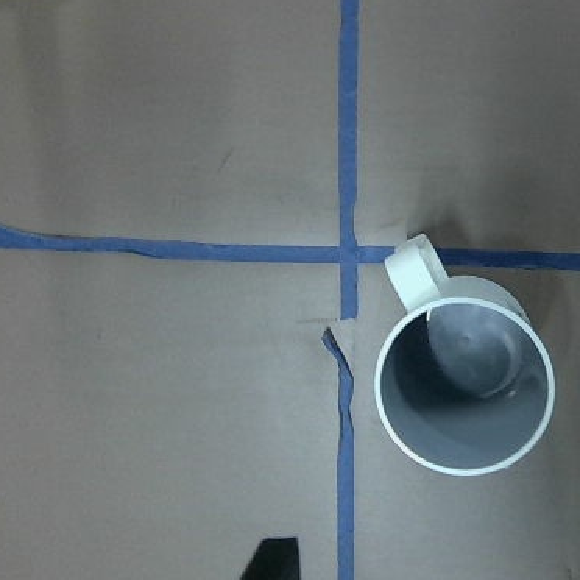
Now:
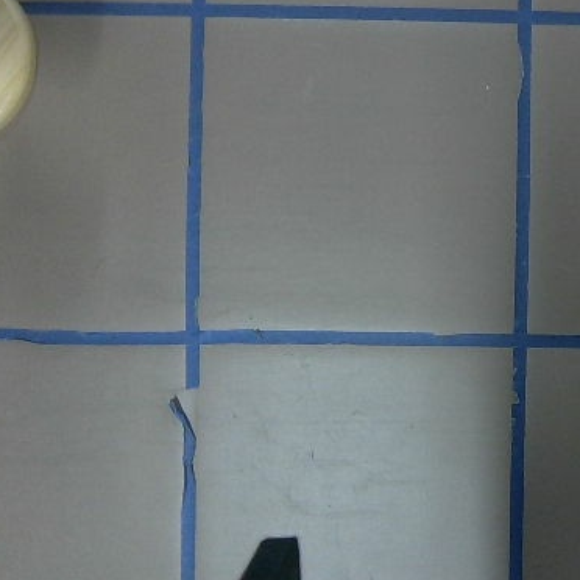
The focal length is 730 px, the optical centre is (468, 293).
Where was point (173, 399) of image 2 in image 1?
[326, 332]
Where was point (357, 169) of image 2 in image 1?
[570, 32]
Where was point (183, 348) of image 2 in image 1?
[336, 268]
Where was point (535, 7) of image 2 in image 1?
out of view
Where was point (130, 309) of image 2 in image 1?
[268, 217]
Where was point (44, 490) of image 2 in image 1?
[169, 436]
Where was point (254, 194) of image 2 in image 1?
[431, 65]
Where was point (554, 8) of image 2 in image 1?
out of view
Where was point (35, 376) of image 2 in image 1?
[151, 299]
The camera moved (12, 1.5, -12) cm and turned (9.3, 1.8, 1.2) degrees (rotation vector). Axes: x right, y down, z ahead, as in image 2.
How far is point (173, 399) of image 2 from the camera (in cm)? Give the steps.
In image 1: (326, 332)
Lens distortion: small
Without the rotation = (326, 332) rotated by (-9.3, -1.8, -1.2) degrees = (301, 457)
Shift in x = 301 - 173 = 128 px
Pixels from centre = 301 - 468 = -167 px
Depth = (focal length · move right - pixels from centre · move ahead) / shift = (730 · 12 - (-167) · (-12)) / 128 = (8760 - 2004) / 128 = 6756 / 128 = 52.8 cm
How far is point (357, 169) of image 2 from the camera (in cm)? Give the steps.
In image 1: (570, 32)
Lens distortion: small
Without the rotation = (570, 32) rotated by (-9.3, -1.8, -1.2) degrees = (539, 158)
Shift in x = 539 - 357 = 182 px
Pixels from centre = 539 - 468 = 71 px
Depth = (focal length · move right - pixels from centre · move ahead) / shift = (730 · 12 - 71 · (-12)) / 182 = (8760 - (-852)) / 182 = 9612 / 182 = 52.8 cm
